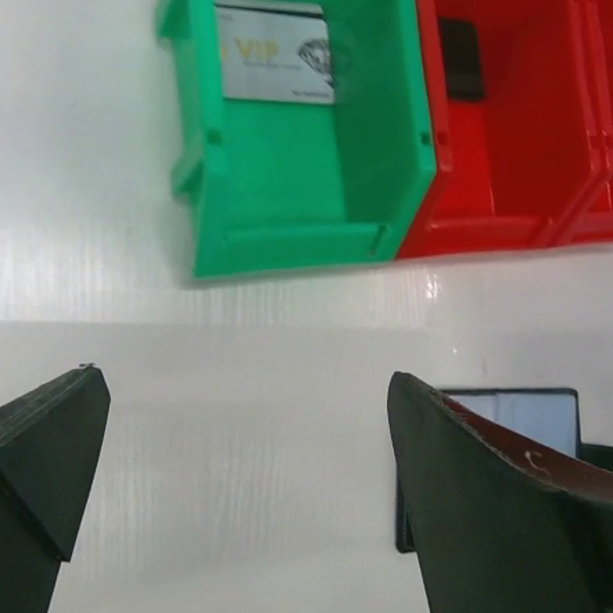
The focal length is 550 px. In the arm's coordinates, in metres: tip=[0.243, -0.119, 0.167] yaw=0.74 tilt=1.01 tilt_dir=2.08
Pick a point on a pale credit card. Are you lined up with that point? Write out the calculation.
Pale credit card: at (275, 42)
Where the gripper would land if it went straight down: (154, 369)
Error right in the picture ≈ 0.064 m
Error up in the picture ≈ 0.196 m
Picture right, in the arm's axes = (cos(yaw), sin(yaw)) = (cos(0.74), sin(0.74)) = (0.738, 0.674)
Picture up, in the arm's axes = (-sin(yaw), cos(yaw)) = (-0.674, 0.738)
Move = error right × picture right + error up × picture up = 0.064 × (0.738, 0.674) + 0.196 × (-0.674, 0.738) = (-0.085, 0.188) m
Goal = tip + move = (0.243, -0.119) + (-0.085, 0.188) = (0.158, 0.069) m
Length of the move = √((-0.085)² + 0.188²) = 0.206 m
Lined up (within 0.02 m)? 0.206 ≥ 0.02, so no
